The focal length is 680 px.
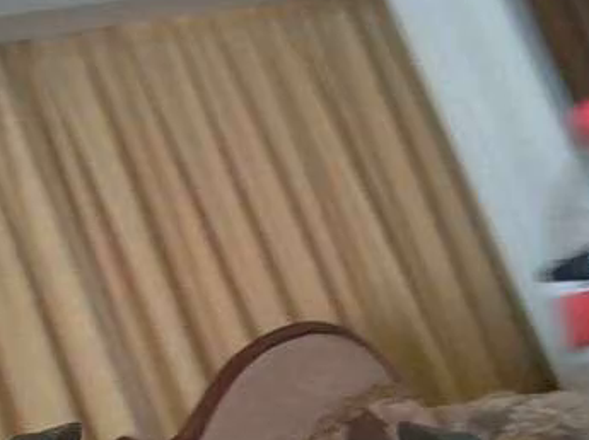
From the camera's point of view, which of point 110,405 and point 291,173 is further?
point 291,173

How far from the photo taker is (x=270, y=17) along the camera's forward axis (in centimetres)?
294.1

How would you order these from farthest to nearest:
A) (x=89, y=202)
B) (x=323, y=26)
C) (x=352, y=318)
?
(x=323, y=26) → (x=352, y=318) → (x=89, y=202)

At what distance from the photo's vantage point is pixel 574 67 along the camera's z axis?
7.017 feet

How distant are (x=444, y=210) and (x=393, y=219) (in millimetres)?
269

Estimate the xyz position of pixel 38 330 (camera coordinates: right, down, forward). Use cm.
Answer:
(-81.4, 34.8, 204.4)

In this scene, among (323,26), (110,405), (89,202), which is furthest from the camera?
(323,26)

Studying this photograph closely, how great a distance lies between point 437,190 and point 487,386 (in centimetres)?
85.7

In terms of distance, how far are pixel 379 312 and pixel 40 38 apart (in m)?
1.66

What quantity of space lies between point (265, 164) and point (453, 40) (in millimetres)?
799

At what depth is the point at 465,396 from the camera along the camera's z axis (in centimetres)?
268.0

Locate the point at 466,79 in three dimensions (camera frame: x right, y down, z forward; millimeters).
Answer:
(585, -480, 2465)

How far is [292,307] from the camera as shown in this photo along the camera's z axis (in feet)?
8.33

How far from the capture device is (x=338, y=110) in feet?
9.67

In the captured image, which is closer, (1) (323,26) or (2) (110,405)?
(2) (110,405)

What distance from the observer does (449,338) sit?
284.2cm

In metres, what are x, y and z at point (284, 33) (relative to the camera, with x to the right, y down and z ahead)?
(-0.052, -0.787, 2.947)

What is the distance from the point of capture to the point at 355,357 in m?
1.90

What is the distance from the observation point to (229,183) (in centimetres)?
258.8

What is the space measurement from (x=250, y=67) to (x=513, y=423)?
5.914ft

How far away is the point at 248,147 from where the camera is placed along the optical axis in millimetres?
2674

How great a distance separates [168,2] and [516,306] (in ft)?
6.26

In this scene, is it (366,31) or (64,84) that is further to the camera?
(366,31)
